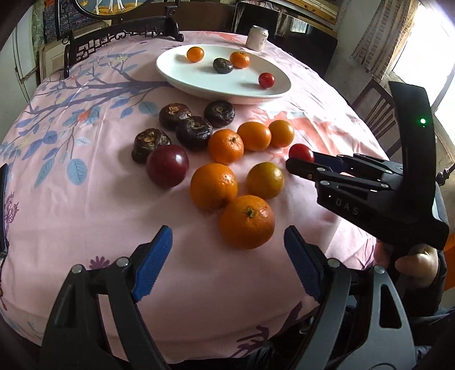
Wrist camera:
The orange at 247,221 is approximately 4.2 centimetres in width.
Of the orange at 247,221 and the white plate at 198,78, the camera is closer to the orange.
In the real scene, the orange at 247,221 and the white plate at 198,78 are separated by 26.0 centimetres, point to point.
